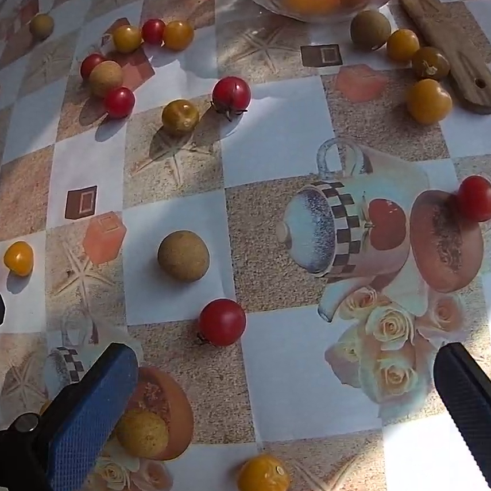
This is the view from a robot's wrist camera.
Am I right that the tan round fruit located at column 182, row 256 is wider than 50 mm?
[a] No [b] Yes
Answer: a
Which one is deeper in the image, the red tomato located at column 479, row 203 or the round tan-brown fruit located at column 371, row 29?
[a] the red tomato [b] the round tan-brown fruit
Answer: b
